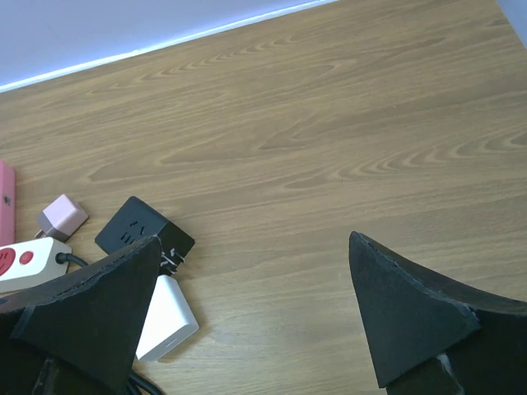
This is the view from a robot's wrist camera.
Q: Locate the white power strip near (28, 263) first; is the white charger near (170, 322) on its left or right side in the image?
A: right
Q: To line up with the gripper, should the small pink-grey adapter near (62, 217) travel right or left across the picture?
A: right
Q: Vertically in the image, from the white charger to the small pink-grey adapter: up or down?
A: up
